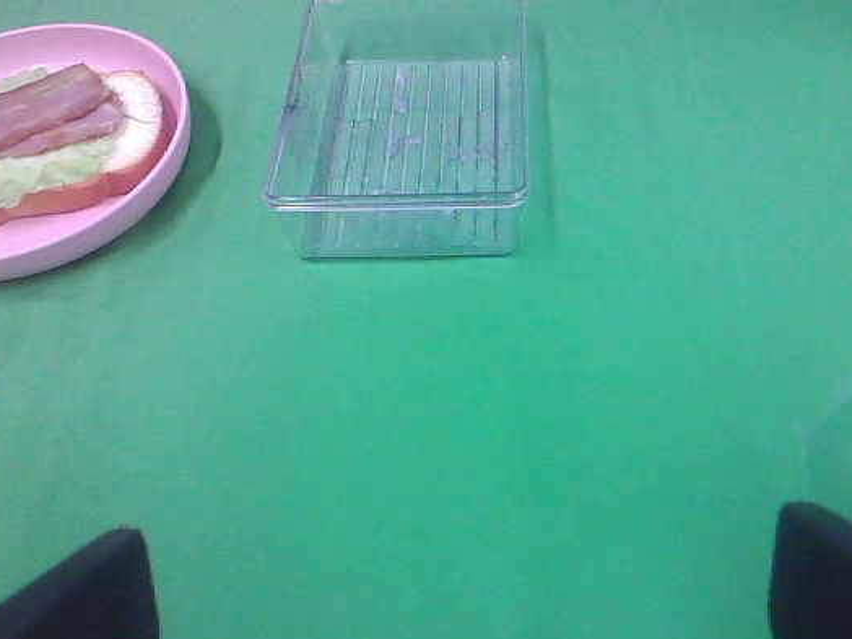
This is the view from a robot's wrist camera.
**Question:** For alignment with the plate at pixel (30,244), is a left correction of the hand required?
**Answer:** Yes.

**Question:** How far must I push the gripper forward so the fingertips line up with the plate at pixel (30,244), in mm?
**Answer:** 353 millimeters.

